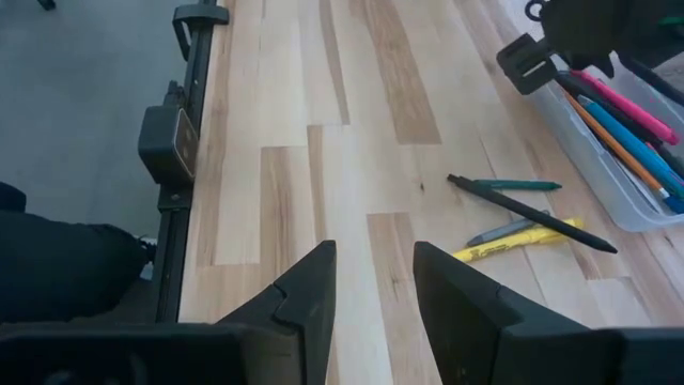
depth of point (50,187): 111.5 cm
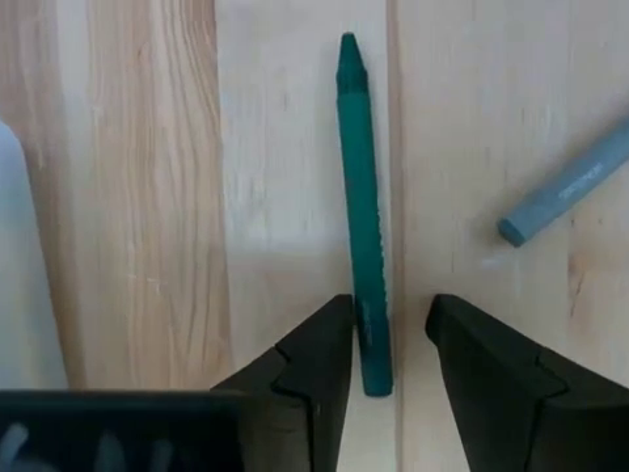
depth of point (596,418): 4.3 cm
